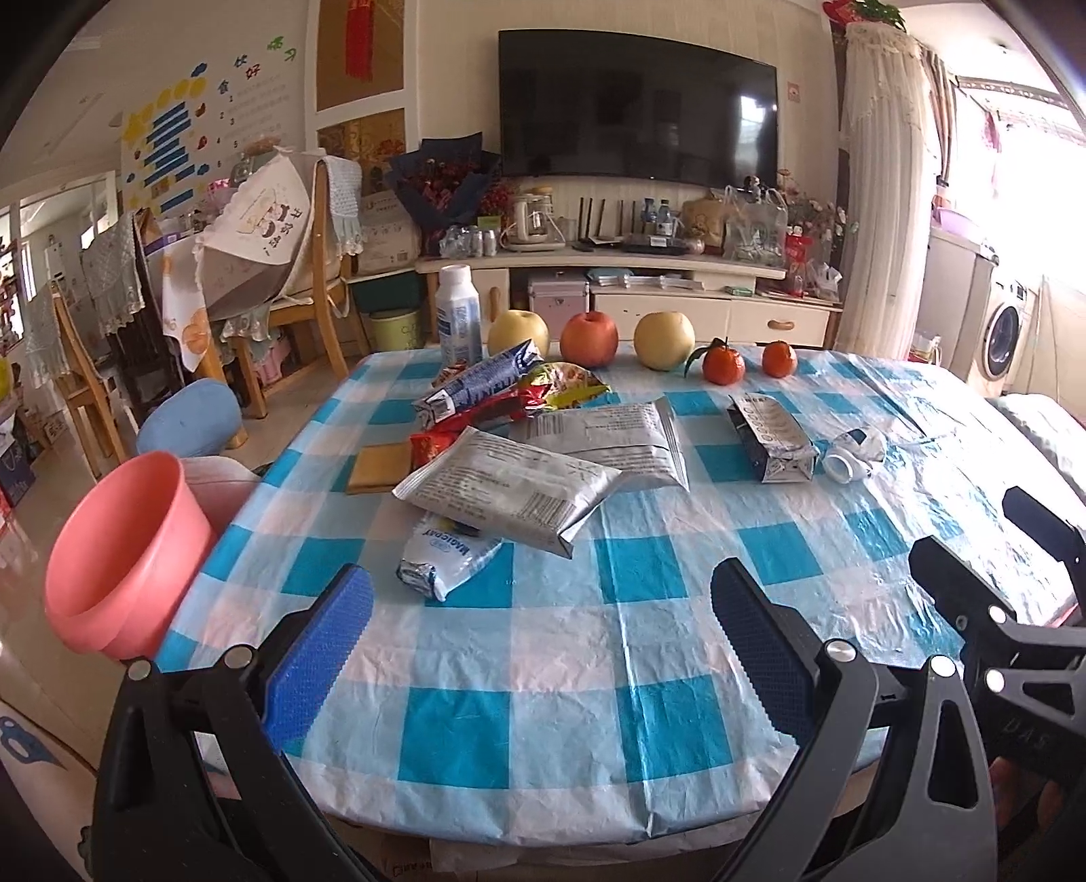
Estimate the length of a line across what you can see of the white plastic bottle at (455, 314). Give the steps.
Physical span ≈ 5.6 cm
Edge pixels: (436, 316), (480, 313)
Span in the image = √((480 − 436)² + (316 − 313)²) = 44 px
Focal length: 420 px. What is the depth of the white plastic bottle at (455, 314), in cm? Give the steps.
Distance = focal length × physical span ÷ span in the image = 420 × 5.6 ÷ 44 = 53.5 cm
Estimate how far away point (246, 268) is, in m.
1.076
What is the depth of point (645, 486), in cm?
31.3
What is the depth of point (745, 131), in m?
1.277
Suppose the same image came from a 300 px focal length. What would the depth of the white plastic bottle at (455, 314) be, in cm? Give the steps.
Distance = focal length × physical span ÷ span in the image = 300 × 5.6 ÷ 44 = 38.2 cm
